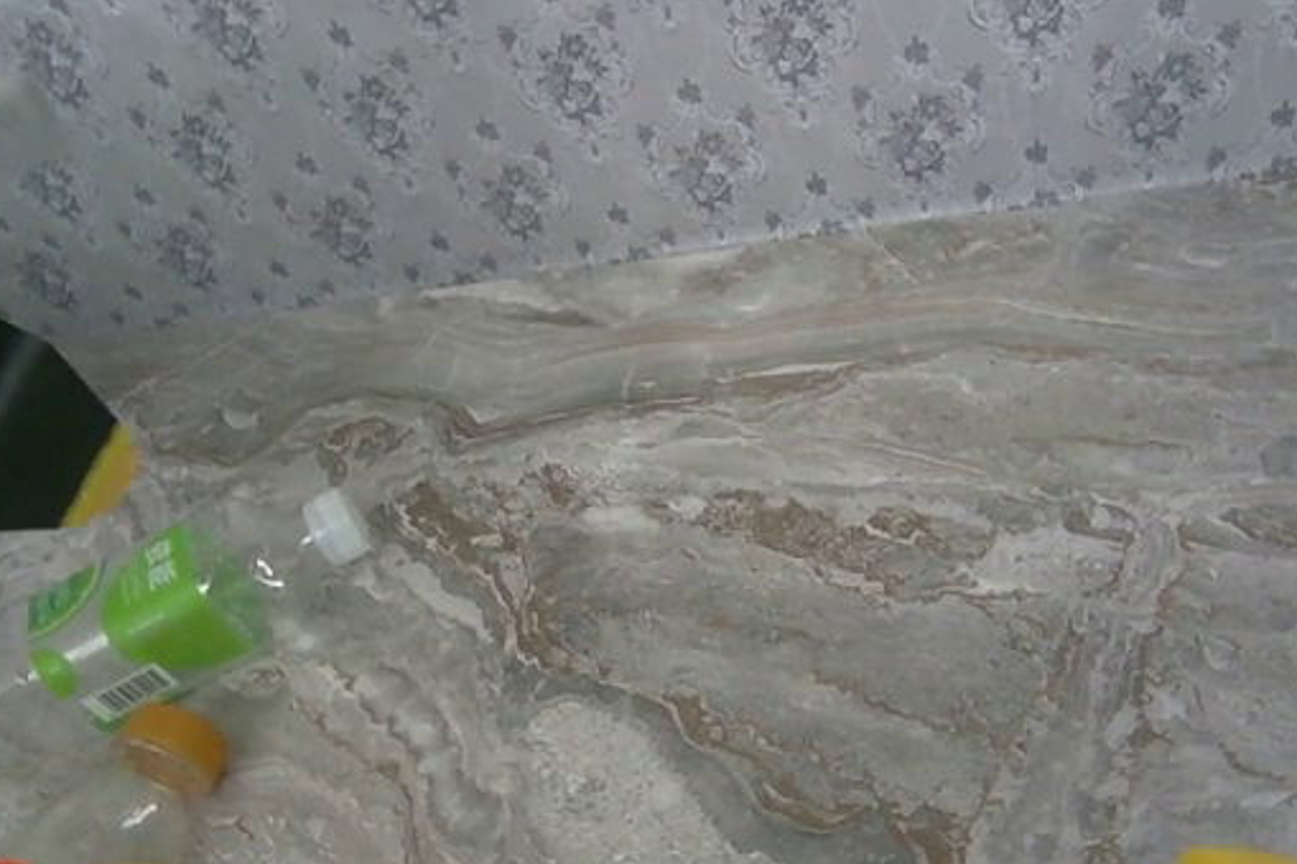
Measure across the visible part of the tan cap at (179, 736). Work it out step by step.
Actual size ≈ 3.8 cm
Opposite edges: (135, 713), (225, 761)
Apparent size = √((225 − 135)² + (761 − 713)²) = 102 px
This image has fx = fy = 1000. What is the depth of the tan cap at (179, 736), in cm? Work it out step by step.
Depth = focal length × actual size ÷ apparent size = 1000 × 3.8 ÷ 102 = 37.3 cm
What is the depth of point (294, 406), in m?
0.564
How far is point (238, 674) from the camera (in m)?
0.440
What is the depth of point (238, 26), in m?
0.522
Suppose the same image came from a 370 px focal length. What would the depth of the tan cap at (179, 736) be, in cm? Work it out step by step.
Depth = focal length × actual size ÷ apparent size = 370 × 3.8 ÷ 102 = 13.8 cm
